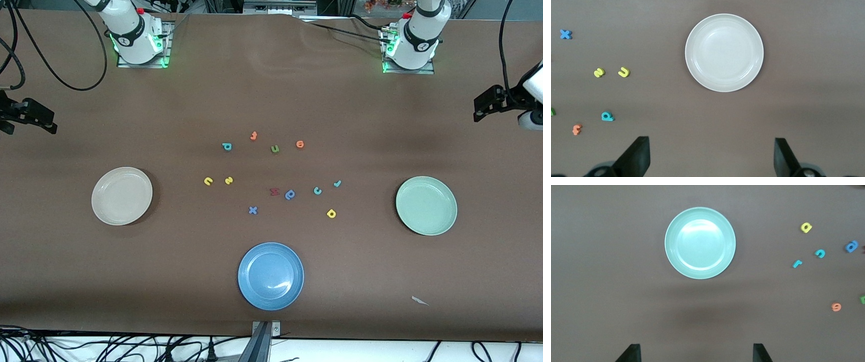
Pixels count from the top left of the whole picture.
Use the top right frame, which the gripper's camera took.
Prompt: Quick sanity check: is the beige plate @ <724, 52> closer than 20 in to the end effector tips?
Response: yes

